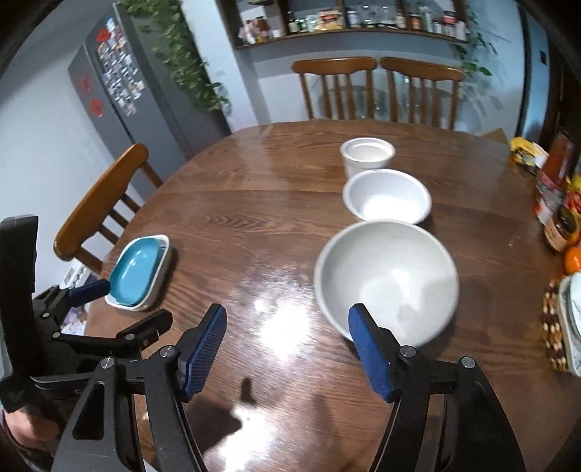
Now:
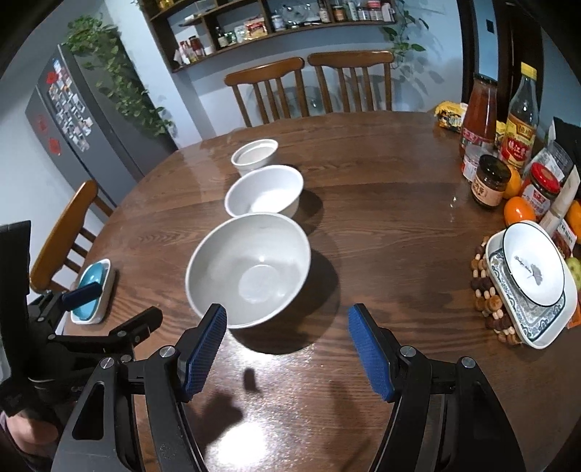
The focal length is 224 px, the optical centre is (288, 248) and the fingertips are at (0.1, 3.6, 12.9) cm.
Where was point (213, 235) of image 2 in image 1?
[344, 236]
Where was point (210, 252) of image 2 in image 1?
[338, 254]
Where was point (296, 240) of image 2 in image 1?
[435, 258]
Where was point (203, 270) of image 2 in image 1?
[330, 274]
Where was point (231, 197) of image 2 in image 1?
[351, 195]
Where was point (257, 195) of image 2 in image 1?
[370, 198]
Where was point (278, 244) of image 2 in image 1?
[410, 258]
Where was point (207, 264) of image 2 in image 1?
[332, 266]
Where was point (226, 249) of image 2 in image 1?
[350, 253]
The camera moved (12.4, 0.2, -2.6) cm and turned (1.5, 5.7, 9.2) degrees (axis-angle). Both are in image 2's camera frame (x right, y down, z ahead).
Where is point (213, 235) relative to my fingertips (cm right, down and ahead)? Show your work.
Match in image 1: (344, 236)
Lens distortion: small
With the camera's turn undone = (344, 236) rotated by (-1.5, -5.7, -9.2) degrees = (319, 235)
Shift in x = 319 - 213 = 106 px
Pixels from centre = 319 - 288 = 31 px
Depth = (focal length * move right - pixels from centre * move ahead) / shift = (224 * 12.4 - 31 * (-2.6)) / 106 = (2777.6 - (-80.6)) / 106 = 2858.2 / 106 = 27.0 cm
Right of the camera ~ -9.4 cm
Down from the camera ~ -1.6 cm
From the fingertips = (right, down, depth) - fingertips = (-9.4, -1.6, 27.0) - (0.1, 3.6, 12.9) = (-9.5, -5.2, 14.1) cm
Would the fingertips close on that exact spot? no
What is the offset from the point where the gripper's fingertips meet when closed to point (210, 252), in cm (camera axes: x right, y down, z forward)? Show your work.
Match in image 1: (338, 254)
Lens distortion: small
With the camera's turn undone = (338, 254) rotated by (-1.5, -5.7, -9.2) degrees = (316, 254)
Shift in x = 316 - 210 = 106 px
Pixels from centre = 316 - 288 = 28 px
Depth = (focal length * move right - pixels from centre * move ahead) / shift = (224 * 12.4 - 28 * (-2.6)) / 106 = (2777.6 - (-72.8)) / 106 = 2850.4 / 106 = 26.9 cm
Right of the camera ~ -9.7 cm
Down from the camera ~ 0.5 cm
From the fingertips = (right, down, depth) - fingertips = (-9.7, 0.5, 26.9) - (0.1, 3.6, 12.9) = (-9.8, -3.1, 14.0) cm
Would the fingertips close on that exact spot? no
